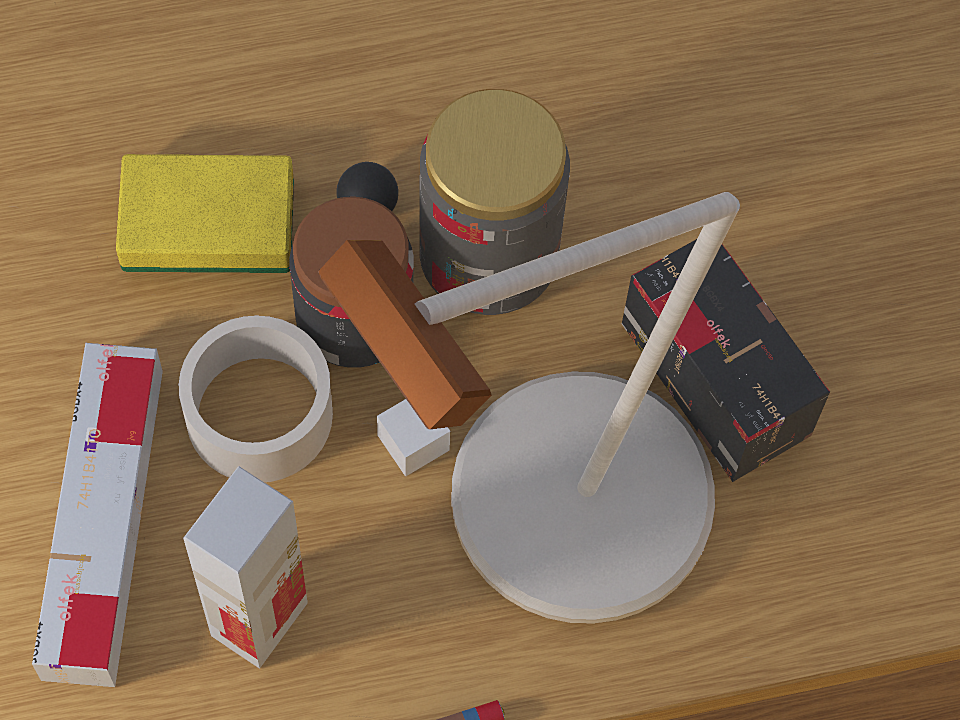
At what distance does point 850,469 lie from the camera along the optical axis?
4.633ft

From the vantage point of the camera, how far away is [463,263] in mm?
1382

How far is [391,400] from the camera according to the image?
142.3 centimetres

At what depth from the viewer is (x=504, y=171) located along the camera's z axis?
1.328 meters

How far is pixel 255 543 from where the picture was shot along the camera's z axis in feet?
3.916

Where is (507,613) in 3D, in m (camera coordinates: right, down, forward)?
(0.017, 0.153, 1.369)

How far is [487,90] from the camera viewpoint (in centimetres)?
134.9

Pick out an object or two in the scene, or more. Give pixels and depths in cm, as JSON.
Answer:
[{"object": "jar", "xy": [491, 191], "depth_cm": 132.2}]

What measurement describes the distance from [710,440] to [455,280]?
0.186 meters

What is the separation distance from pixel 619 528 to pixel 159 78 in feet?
1.433

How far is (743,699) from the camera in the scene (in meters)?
1.368

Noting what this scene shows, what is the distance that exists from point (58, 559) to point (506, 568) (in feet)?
0.869

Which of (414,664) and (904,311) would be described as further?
(904,311)

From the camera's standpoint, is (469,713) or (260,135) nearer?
(469,713)

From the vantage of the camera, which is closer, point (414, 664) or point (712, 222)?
point (712, 222)

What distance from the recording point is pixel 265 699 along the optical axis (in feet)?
4.409

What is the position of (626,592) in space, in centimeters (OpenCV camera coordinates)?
(8.7, 13.9, 135.7)

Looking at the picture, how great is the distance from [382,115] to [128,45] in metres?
0.178
